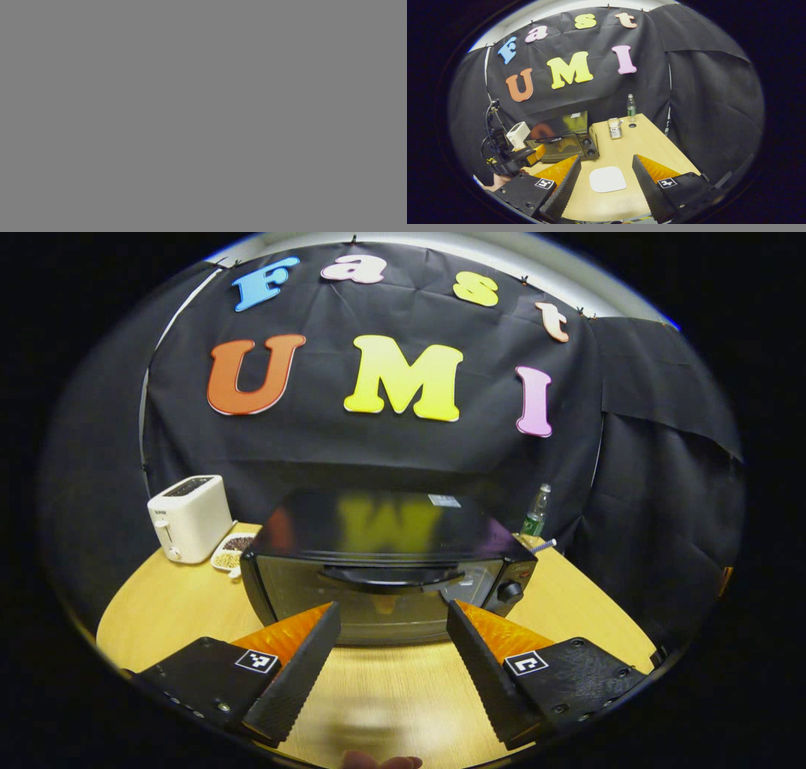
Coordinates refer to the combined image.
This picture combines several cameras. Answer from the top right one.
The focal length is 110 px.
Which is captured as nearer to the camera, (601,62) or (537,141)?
(537,141)

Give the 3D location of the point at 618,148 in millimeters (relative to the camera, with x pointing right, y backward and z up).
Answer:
(67, -536, -225)

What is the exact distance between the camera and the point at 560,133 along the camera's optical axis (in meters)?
0.419

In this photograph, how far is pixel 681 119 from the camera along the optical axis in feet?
2.765

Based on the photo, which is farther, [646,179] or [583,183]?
[583,183]

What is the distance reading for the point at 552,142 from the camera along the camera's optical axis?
41.1 centimetres

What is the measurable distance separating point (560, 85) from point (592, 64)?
324mm

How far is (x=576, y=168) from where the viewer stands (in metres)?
0.114

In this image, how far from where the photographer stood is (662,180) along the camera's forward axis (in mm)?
62

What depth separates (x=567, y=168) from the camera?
0.101 metres

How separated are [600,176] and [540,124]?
1.569 feet

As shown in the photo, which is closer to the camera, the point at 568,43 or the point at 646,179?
the point at 646,179

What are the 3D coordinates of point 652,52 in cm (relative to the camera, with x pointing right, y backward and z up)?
(41.9, -76.7, 62.7)

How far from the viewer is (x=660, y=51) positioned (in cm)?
75.7

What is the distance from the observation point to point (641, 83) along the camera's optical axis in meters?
0.874

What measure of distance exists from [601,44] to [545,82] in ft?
1.962

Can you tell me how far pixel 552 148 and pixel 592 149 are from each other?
19.8 cm
